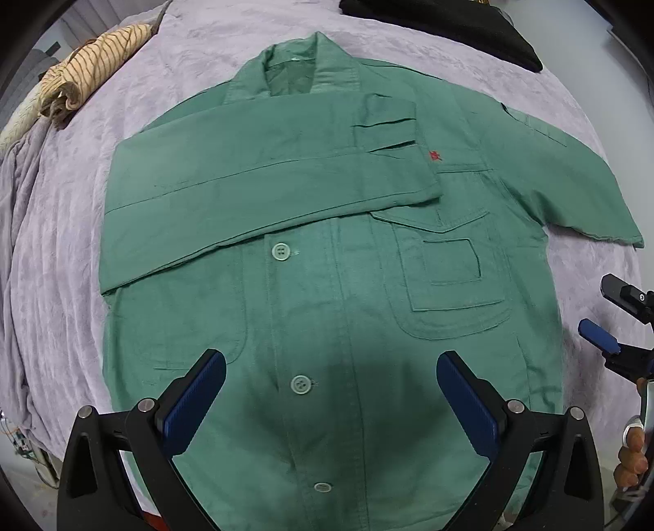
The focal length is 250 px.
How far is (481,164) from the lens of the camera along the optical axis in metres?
0.218

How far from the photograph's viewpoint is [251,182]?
217 millimetres

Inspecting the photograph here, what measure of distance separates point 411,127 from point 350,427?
283mm

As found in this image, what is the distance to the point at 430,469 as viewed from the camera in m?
0.163

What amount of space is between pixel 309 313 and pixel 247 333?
0.054 m

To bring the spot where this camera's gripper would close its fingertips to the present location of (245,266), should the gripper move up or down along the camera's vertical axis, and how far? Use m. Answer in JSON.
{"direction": "up", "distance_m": 0.045}

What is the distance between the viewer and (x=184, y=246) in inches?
8.22

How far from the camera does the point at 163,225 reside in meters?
0.213

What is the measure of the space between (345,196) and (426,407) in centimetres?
18.9

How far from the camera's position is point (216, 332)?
195 mm

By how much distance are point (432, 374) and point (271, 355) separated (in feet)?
0.419

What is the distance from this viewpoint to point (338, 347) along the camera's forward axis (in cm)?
18.8

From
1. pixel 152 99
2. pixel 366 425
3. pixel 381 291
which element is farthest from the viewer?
pixel 152 99

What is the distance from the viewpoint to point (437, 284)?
0.202 meters

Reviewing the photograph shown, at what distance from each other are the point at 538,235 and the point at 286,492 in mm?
363

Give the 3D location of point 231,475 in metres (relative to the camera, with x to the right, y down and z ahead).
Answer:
(-0.090, 0.181, 0.166)

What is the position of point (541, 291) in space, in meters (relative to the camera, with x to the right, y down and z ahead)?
(0.218, 0.014, 0.193)

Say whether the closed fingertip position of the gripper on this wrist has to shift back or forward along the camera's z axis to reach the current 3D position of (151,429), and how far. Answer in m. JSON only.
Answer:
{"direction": "back", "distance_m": 0.079}

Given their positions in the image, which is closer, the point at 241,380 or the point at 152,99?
the point at 241,380

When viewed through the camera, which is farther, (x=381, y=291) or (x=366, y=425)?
(x=381, y=291)

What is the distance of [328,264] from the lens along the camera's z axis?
0.678ft

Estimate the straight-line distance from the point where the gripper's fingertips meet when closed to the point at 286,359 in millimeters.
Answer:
70

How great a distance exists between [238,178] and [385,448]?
272 millimetres

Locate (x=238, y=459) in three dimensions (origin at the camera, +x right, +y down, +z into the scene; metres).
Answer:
(-0.080, 0.159, 0.169)

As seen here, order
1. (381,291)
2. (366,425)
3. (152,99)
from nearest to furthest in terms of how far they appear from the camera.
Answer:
1. (366,425)
2. (381,291)
3. (152,99)

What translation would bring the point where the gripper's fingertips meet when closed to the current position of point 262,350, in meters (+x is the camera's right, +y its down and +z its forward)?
(-0.053, 0.022, 0.059)

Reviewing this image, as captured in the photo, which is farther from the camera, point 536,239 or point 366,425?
point 536,239
